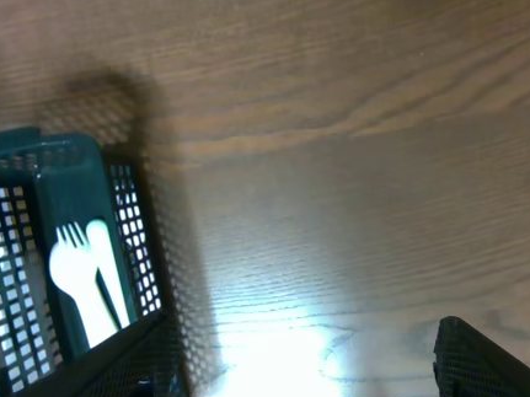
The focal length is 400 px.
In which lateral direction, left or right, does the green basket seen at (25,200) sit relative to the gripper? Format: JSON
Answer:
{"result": "left"}
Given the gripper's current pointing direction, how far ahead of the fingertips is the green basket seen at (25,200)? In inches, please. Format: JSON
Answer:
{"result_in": 10.0}
